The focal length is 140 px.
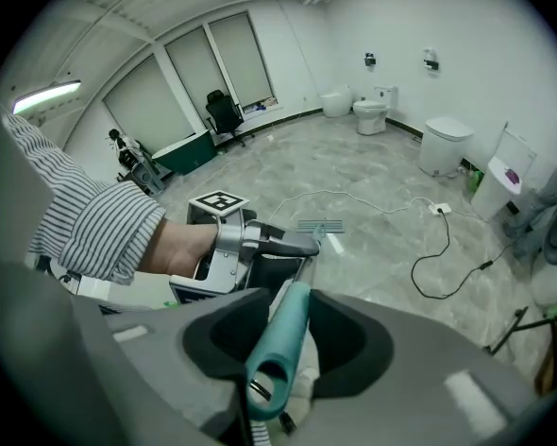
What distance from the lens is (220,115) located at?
228.9cm

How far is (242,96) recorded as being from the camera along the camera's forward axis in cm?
238.9

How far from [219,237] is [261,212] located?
1.134m

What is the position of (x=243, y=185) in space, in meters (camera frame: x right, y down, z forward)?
(-0.422, -0.439, 1.632)

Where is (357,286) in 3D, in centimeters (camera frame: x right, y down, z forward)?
(44.2, 36.6, 70.1)

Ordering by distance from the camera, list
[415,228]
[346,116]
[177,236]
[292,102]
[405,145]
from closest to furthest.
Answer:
[177,236]
[415,228]
[405,145]
[346,116]
[292,102]

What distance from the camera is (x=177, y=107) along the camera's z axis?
6.917 ft

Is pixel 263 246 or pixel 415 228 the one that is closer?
pixel 263 246

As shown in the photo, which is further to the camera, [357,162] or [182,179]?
[182,179]

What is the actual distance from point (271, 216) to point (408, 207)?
1124mm

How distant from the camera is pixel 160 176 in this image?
2881mm

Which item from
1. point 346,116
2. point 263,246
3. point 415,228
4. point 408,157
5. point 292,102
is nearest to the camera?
point 263,246

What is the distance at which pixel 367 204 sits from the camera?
0.985 meters

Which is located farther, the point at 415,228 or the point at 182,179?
the point at 182,179

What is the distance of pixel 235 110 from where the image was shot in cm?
229.9

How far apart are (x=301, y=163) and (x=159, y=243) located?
1.646 m

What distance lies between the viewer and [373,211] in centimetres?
94.0

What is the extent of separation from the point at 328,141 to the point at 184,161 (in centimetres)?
260.3

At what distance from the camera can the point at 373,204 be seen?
3.185ft

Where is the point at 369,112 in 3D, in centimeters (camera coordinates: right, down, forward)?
(116.6, -143.8, 134.7)

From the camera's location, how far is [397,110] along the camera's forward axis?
1.428 meters

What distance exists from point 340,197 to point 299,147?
1.122 meters

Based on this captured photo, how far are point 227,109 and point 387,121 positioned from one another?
2.976m
